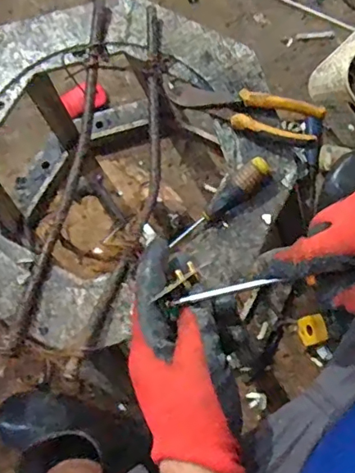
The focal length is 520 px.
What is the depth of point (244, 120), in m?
0.560
